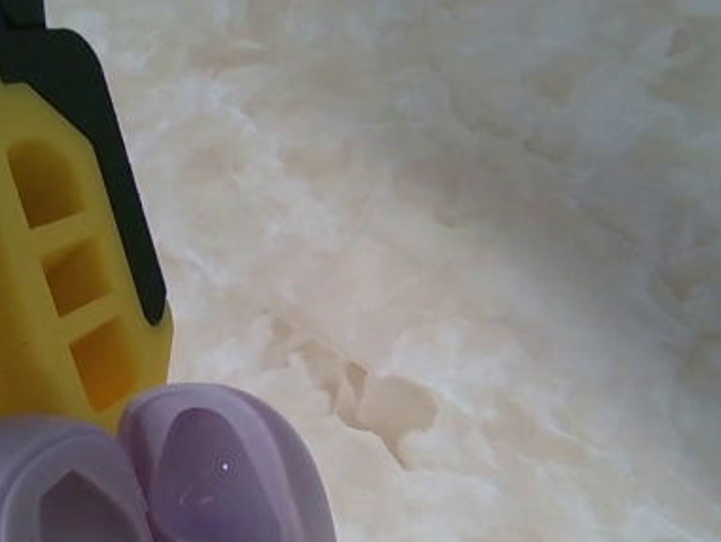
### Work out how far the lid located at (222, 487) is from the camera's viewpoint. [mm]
87 mm

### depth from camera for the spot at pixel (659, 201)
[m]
0.278 m

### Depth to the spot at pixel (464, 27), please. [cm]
33.5 cm

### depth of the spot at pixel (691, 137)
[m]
0.286 m

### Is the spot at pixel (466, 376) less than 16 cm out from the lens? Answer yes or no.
no

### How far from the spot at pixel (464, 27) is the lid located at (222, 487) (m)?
0.286 m

